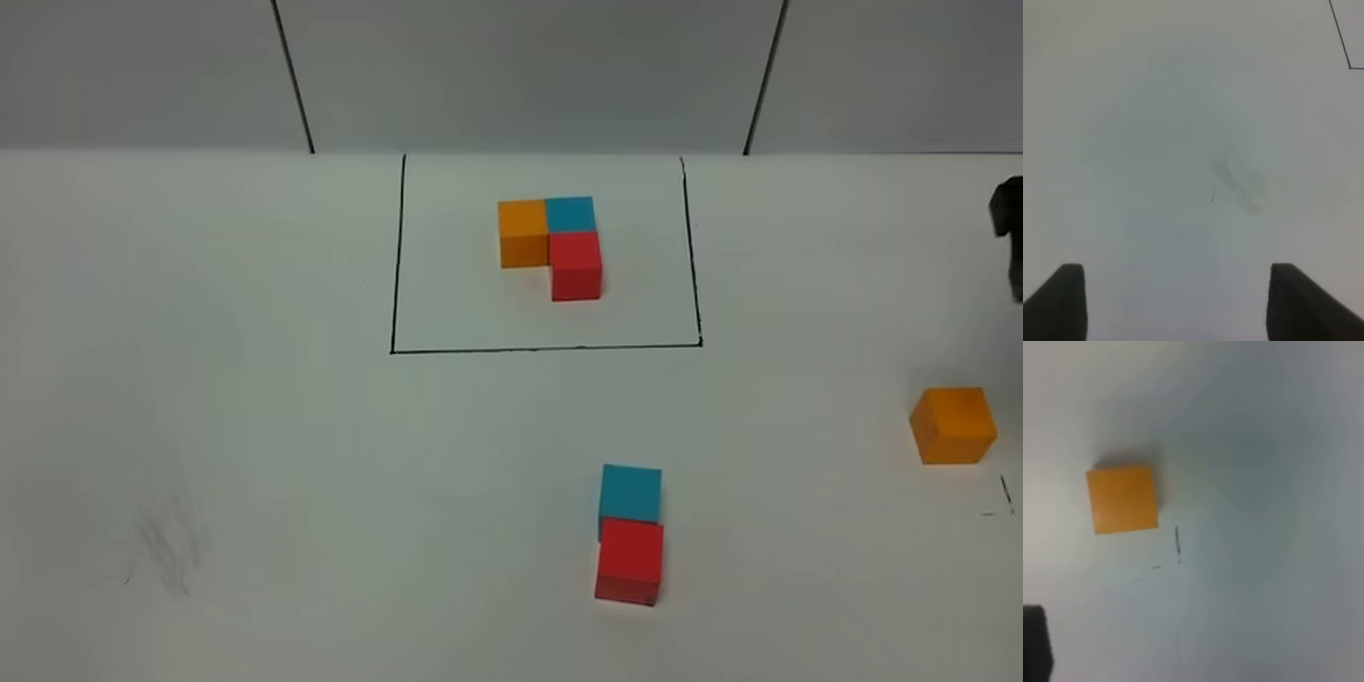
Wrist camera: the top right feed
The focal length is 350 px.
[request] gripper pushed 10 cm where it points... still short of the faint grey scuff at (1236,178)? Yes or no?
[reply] yes
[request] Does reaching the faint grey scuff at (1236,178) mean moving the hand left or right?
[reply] right
